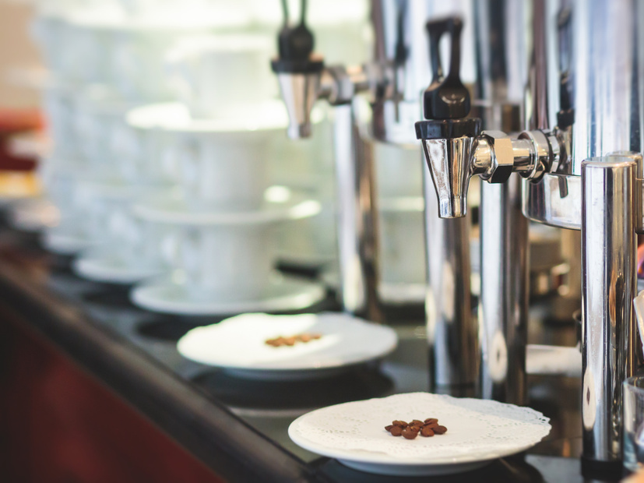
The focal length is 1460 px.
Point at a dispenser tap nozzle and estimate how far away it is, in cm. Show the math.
Pixel: (448, 122)
Edge pixels: (443, 18), (452, 216)
Size in pixels = √((452 - 443)² + (216 - 18)²) = 198 px
True size ≈ 13.2 cm
Depth = focal length × true size / size in pixels = 1460 × 13.2 / 198 = 97.3 cm
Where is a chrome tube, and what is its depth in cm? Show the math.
Pixel: (607, 303)
Edge pixels: (600, 469), (611, 156)
Size in pixels = √((611 - 600)² + (469 - 156)²) = 313 px
True size ≈ 20.3 cm
Depth = focal length × true size / size in pixels = 1460 × 20.3 / 313 = 94.7 cm
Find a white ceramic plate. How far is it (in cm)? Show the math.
Pixel: (420, 455)
Edge pixels: (291, 435), (549, 430)
Size in pixels = √((549 - 291)² + (435 - 430)²) = 258 px
True size ≈ 17.4 cm
Depth = focal length × true size / size in pixels = 1460 × 17.4 / 258 = 98.5 cm
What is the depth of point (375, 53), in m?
1.216
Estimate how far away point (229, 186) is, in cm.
141.0
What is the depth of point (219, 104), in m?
1.388
